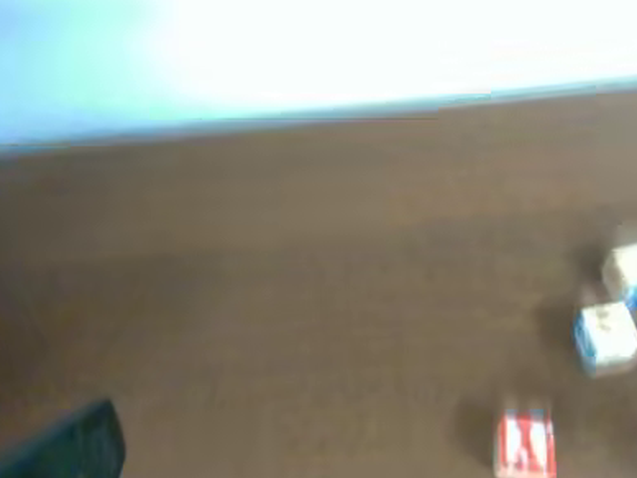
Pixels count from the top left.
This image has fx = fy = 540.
<question>How far away from the viewer does the red-faced cube at (526, 445) sit?</question>
<answer>About 29.5 cm</answer>
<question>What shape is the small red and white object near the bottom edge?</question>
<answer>It looks like a small cube or block with a roughly square face.</answer>
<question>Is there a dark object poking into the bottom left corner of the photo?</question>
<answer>Yes, a dark object pokes into the bottom left corner.</answer>
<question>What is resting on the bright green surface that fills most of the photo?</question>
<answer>The surface filling most of the photo is brown, not bright green, and a few small blocks rest on it.</answer>
